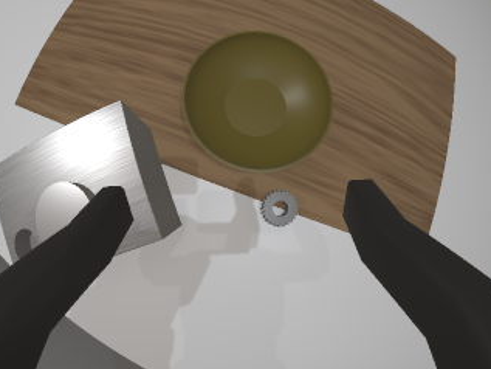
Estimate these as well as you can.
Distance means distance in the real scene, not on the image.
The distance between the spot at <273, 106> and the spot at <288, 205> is 0.090 meters.
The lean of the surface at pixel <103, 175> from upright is 90 degrees.
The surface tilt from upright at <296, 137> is 57 degrees.
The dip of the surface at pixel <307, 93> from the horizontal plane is 35 degrees.
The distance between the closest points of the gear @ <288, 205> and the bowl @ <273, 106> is 0.021 meters.
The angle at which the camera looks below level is 84 degrees.
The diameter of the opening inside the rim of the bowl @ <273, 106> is 0.121 meters.
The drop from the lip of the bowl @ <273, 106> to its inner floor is 0.028 meters.
